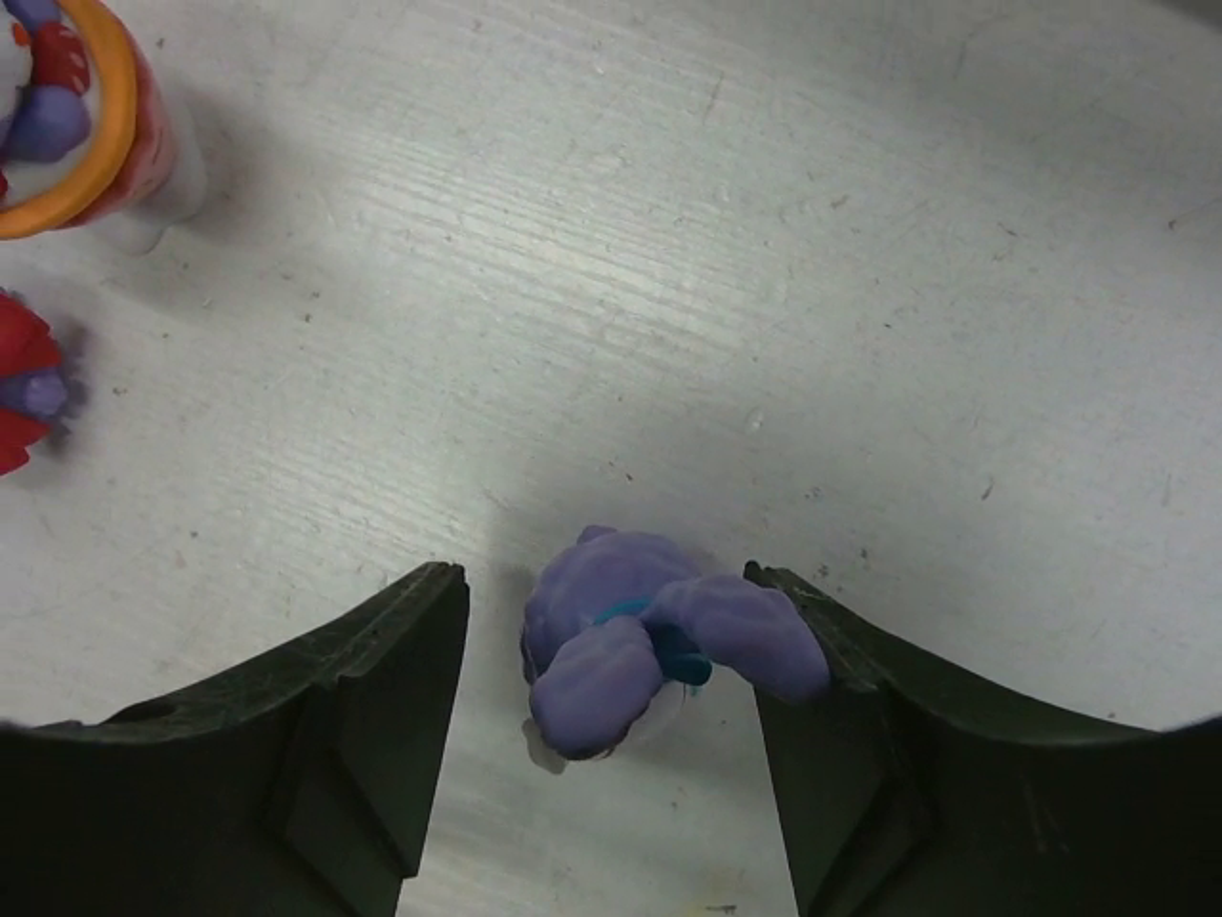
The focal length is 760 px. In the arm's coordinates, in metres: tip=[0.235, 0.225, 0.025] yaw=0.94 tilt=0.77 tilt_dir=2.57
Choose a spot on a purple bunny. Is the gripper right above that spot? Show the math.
Purple bunny: pixel (625, 619)
Going straight down, the gripper lands at: (592, 550)
Offset right in the picture ~ 0.007 m
Offset up in the picture ~ -0.001 m
Picture right, in the arm's axes = (cos(yaw), sin(yaw)) = (cos(0.94), sin(0.94)) = (0.590, 0.808)
Picture up, in the arm's axes = (-sin(yaw), cos(yaw)) = (-0.808, 0.590)
Move = offset right * picture right + offset up * picture up = 0.007 * (0.590, 0.808) + (-0.001) * (-0.808, 0.590) = (0.005, 0.005) m
New position = tip + move = (0.235, 0.225) + (0.005, 0.005) = (0.240, 0.230) m
Length of the move = sqrt(0.005**2 + 0.005**2) = 0.007 m
Lined up (within 0.02 m)? 0.007 < 0.02, so yes
